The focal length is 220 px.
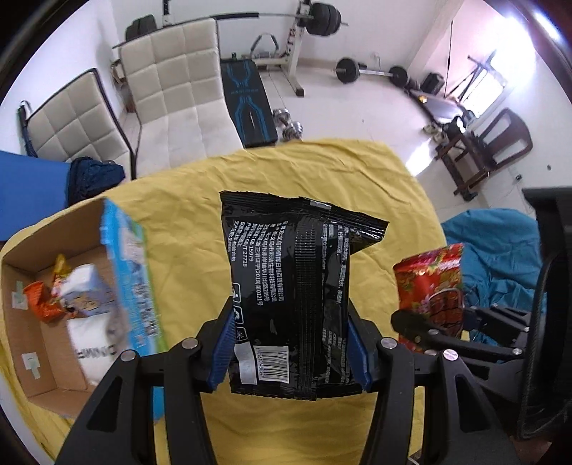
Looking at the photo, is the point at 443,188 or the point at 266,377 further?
the point at 443,188

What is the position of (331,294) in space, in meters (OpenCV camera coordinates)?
(0.021, 0.024, 0.096)

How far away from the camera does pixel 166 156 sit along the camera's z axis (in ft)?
2.18

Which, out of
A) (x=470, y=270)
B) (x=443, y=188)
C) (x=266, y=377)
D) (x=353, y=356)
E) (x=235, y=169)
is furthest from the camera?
(x=443, y=188)

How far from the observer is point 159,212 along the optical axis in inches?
11.47

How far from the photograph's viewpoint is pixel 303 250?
0.10 meters

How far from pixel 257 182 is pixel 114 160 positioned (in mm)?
737

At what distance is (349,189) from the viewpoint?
353mm

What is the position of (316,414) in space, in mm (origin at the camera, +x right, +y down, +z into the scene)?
(41, 243, 234)

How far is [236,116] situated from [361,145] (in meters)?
1.00

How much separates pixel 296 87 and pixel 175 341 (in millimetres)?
1835

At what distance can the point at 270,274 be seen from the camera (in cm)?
9.9

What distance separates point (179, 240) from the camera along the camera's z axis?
0.945ft

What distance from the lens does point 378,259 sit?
12.61 inches

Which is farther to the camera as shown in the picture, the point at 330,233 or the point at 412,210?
the point at 412,210

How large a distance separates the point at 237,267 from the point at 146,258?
0.24 metres

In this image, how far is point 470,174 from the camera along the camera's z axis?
1.49m

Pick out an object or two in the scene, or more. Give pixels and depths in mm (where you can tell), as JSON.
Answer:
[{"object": "white chairs", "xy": [175, 85], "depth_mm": 632}, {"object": "open box", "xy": [36, 315]}, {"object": "black packet", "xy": [296, 286], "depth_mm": 97}, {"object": "yellow tablecloth", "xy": [186, 229], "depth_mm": 294}, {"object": "counter", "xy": [200, 200], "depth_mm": 307}]
